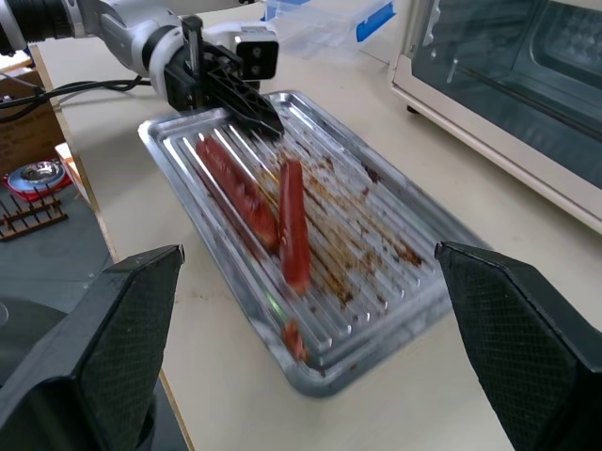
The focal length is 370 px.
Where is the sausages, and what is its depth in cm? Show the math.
Position in the image: (285, 220)
Edges: (280, 227), (307, 225)
Span in pixels = sqrt((307 - 280)^2 + (227 - 225)^2) = 27 px
Real span ≈ 1.7 cm
Depth = focal length * real span / span in pixels = 370 * 1.7 / 27 = 23.3 cm
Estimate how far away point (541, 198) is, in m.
0.320
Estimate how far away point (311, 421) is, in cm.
18.9
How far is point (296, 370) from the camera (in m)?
0.177
